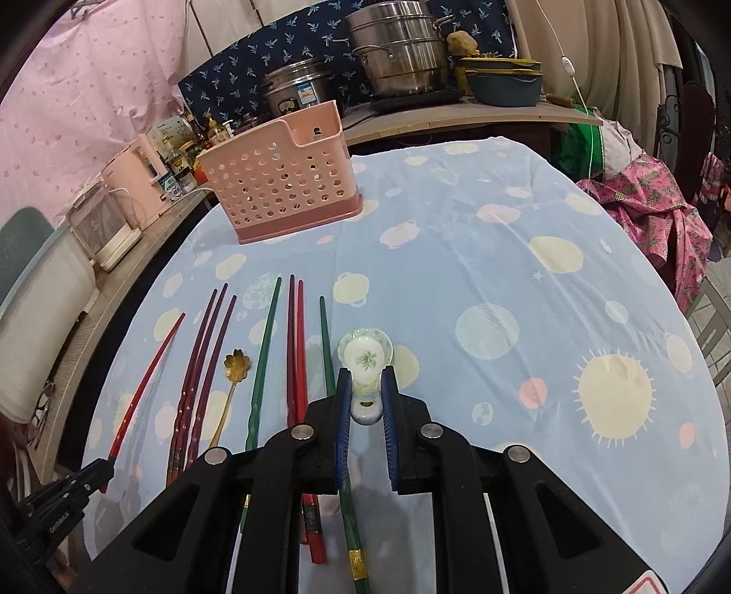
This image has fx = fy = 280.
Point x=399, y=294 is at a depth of twenty-three centimetres.
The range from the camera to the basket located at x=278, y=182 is thirty-one centimetres.
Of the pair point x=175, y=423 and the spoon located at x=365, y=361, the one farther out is point x=175, y=423.
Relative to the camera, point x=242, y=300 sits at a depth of twenty-eight centimetres.
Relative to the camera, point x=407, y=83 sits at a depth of sixty-two centimetres.
